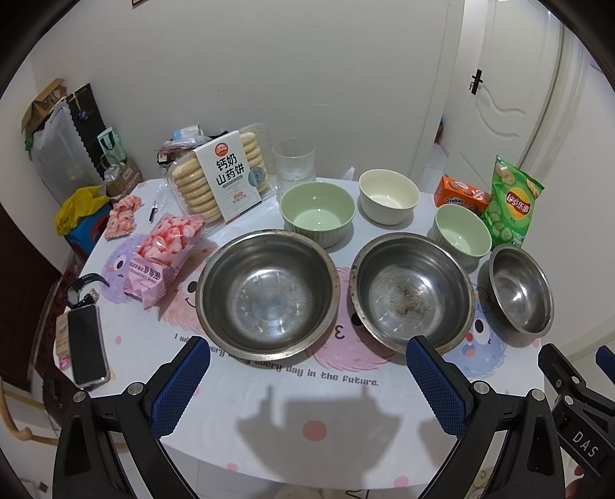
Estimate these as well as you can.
Prompt: how far between the cream bowl at (388, 196) and the point at (379, 395)
(Unit: centimeters)
Response: 37 centimeters

Prompt: Which one's nearer, the biscuit pack at (223, 177) or the pink snack bag at (165, 257)?
Response: the pink snack bag

Prompt: With the point at (310, 383) as zero, what's the depth of the green ribbed bowl at (317, 211), in centimeters?
Response: 15 centimeters

Prompt: What distance is the cream bowl at (388, 196) from the camera at, in centimeters?
Response: 45 centimeters

